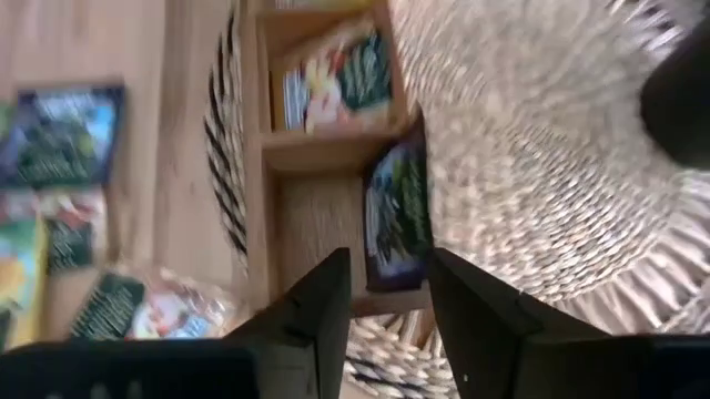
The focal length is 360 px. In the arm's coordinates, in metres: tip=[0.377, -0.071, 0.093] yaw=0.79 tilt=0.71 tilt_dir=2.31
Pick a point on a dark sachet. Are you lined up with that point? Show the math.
Dark sachet: pixel (395, 216)
Going straight down, the gripper lands at: (381, 283)
Offset right in the picture ≈ 0.005 m
Offset up in the picture ≈ 0.028 m
Picture right, in the arm's axes = (cos(yaw), sin(yaw)) = (cos(0.79), sin(0.79)) = (0.704, 0.710)
Picture up, in the arm's axes = (-sin(yaw), cos(yaw)) = (-0.710, 0.704)
Move = offset right × picture right + offset up × picture up = 0.005 × (0.704, 0.710) + 0.028 × (-0.710, 0.704) = (-0.016, 0.023) m
Goal = tip + move = (0.377, -0.071) + (-0.016, 0.023) = (0.361, -0.048) m
Length of the move = √((-0.016)² + 0.023²) = 0.028 m
Lined up (within 0.02 m)? 0.028 ≥ 0.02, so no
